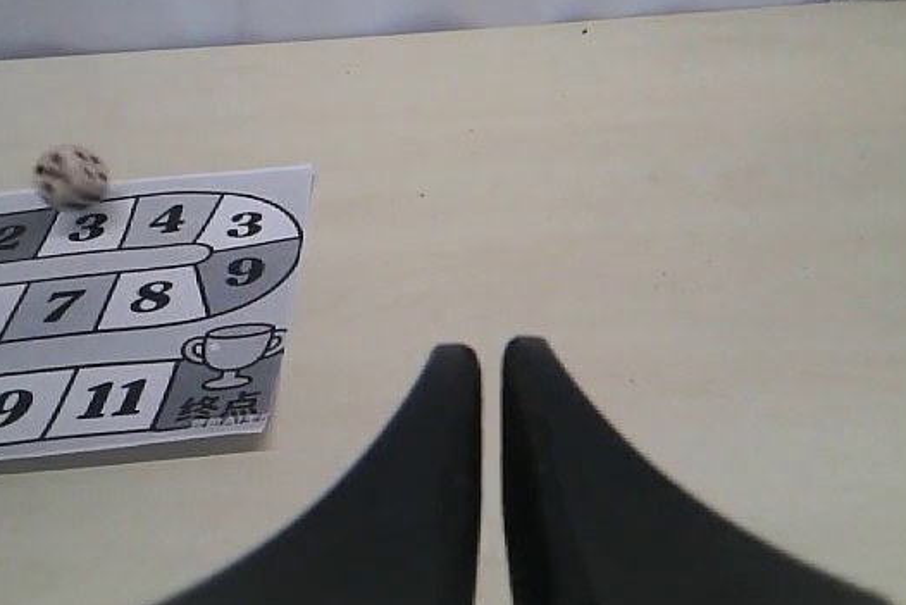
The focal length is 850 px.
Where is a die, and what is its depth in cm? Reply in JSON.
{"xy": [71, 174], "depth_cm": 49.4}
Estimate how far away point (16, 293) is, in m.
0.441
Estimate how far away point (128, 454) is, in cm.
35.0
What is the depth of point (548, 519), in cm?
7.1
